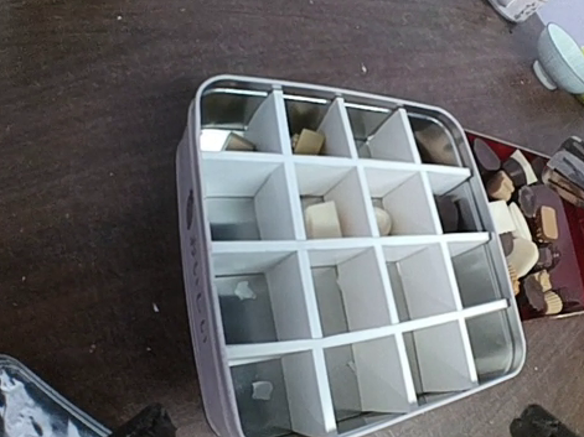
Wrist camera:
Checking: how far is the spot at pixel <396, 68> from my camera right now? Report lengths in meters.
0.353 m
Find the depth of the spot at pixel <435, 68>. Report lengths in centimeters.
38.1 cm
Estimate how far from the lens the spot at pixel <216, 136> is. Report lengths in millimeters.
233 mm
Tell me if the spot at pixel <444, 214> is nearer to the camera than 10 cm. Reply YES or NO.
NO
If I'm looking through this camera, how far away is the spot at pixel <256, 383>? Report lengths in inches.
8.1 in
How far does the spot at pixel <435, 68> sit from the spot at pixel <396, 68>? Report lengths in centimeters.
5.8 cm
